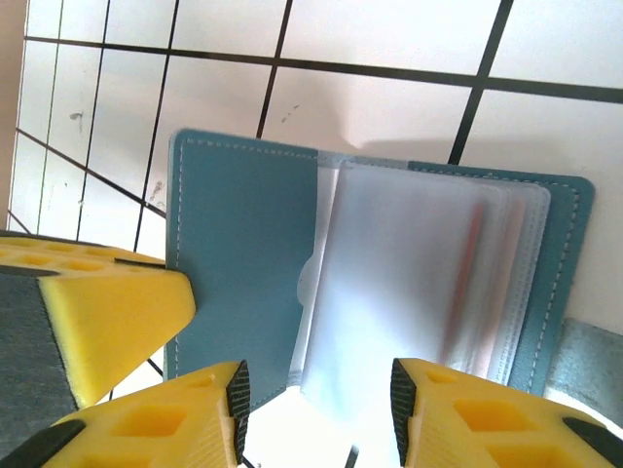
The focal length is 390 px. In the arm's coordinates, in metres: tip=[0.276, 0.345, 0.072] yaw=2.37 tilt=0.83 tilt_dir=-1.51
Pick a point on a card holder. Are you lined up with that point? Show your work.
Card holder: at (242, 253)
Where the gripper would land if lowered vertically: (401, 346)
Gap right in the picture ≈ -0.043 m
Gap up in the picture ≈ 0.032 m
Picture right, in the arm's axes = (cos(yaw), sin(yaw)) = (cos(2.37), sin(2.37)) = (-0.717, 0.697)
Picture up, in the arm's axes = (-sin(yaw), cos(yaw)) = (-0.697, -0.717)
Move = gap right × picture right + gap up × picture up = -0.043 × (-0.717, 0.697) + 0.032 × (-0.697, -0.717) = (0.009, -0.053) m
New position = tip + move = (0.276, 0.345) + (0.009, -0.053) = (0.285, 0.292) m
Distance to move = √(0.009² + (-0.053)²) = 0.054 m
Lined up (within 0.02 m)? 0.054 ≥ 0.02, so no
